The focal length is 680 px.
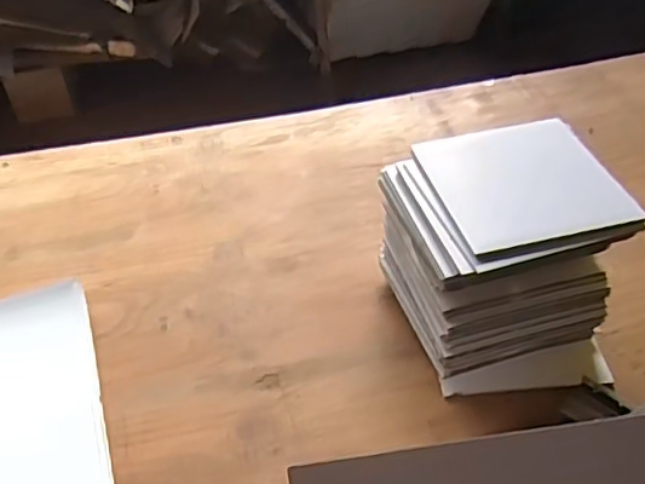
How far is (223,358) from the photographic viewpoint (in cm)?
67.3

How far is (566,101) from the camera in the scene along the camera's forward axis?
0.95 metres

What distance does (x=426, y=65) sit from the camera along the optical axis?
2.48 metres

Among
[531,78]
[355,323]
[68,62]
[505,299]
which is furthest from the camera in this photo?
[68,62]

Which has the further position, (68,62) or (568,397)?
(68,62)

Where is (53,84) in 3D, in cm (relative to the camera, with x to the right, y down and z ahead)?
(-84.5, -49.6, 213.5)

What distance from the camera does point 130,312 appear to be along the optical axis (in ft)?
2.33

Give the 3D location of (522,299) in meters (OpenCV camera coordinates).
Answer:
(0.178, 0.051, 0.613)

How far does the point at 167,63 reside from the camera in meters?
2.19

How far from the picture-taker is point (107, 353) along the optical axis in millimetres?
671

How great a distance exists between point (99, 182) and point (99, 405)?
0.34 m

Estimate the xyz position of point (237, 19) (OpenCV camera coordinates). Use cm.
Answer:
(-25.8, -67.6, 207.7)

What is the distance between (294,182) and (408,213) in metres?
0.26

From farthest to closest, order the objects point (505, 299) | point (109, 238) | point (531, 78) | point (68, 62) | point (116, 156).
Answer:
point (68, 62), point (531, 78), point (116, 156), point (109, 238), point (505, 299)

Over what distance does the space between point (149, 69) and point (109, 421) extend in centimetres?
178.5

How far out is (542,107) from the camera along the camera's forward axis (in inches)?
38.04

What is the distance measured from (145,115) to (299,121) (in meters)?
1.47

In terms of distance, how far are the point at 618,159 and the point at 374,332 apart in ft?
1.49

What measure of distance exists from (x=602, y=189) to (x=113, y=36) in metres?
1.77

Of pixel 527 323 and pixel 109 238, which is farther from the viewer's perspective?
pixel 109 238

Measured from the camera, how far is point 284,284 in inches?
29.11

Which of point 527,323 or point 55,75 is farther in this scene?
point 55,75

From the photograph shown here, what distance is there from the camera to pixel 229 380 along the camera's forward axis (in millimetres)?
653
